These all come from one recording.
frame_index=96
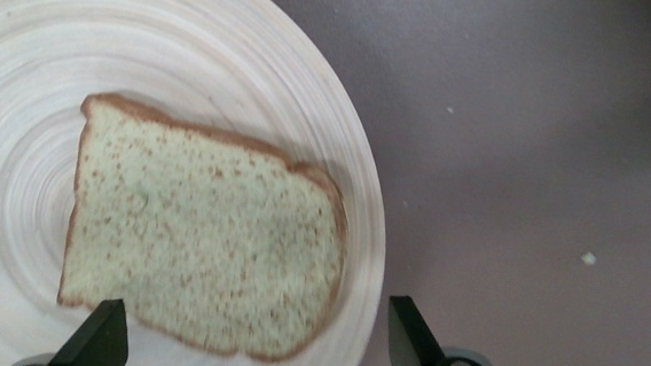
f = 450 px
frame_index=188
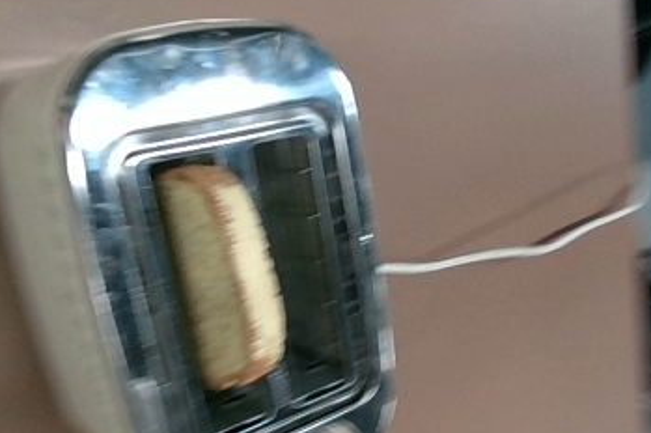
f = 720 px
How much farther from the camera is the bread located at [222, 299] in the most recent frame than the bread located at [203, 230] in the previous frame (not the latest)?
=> 11.6 centimeters.
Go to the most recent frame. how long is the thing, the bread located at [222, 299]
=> ~10.0 centimeters.
